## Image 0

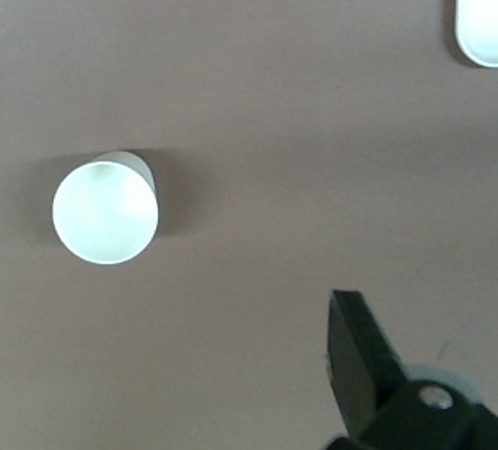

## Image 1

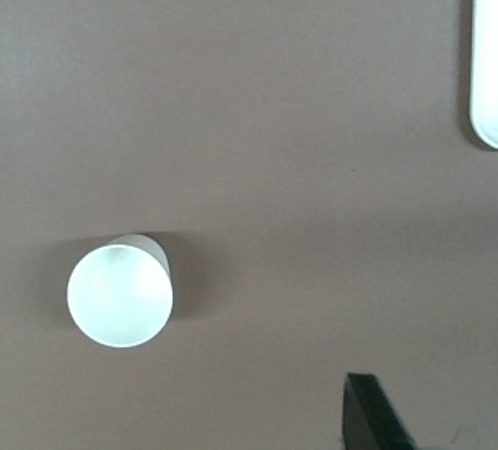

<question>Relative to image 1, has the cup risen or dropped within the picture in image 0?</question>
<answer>risen</answer>
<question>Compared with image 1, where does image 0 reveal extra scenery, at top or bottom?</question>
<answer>bottom</answer>
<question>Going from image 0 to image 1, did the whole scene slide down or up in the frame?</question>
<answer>down</answer>
